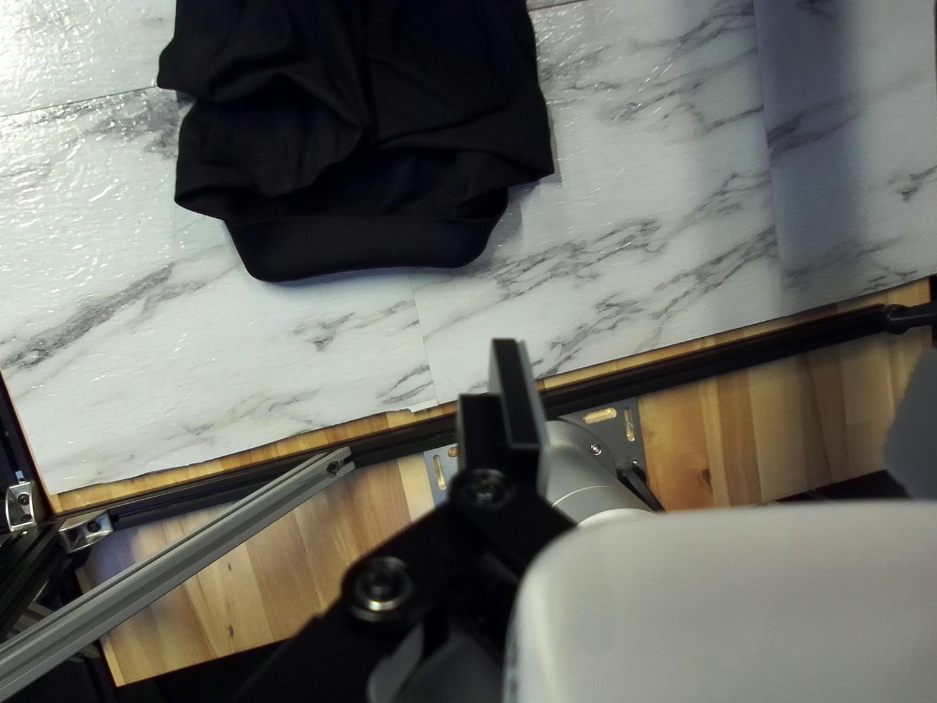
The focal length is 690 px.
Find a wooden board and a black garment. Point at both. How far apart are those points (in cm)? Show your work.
Wooden board: pixel (760, 433), depth: about 61.1 cm
Black garment: pixel (365, 127), depth: about 47.7 cm
Difference in the image plane: about 40.8 cm
Depth difference = 61.1 - 47.7 = 13.4 cm
Distance = sqrt(difference in the image plane^2 + depth difference^2) = sqrt(40.8^2 + 13.4^2) = 42.9 cm
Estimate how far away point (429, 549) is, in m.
0.099
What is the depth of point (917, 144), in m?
0.578
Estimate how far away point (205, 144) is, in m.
0.466
